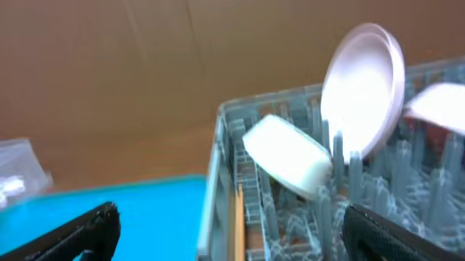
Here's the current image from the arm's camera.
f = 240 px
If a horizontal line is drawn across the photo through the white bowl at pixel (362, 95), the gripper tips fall below it.
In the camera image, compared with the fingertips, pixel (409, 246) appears lower.
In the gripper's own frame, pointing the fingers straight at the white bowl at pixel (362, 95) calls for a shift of 194 millimetres to the right and 27 millimetres down.
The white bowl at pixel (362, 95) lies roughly 332 millimetres from the fingertips.
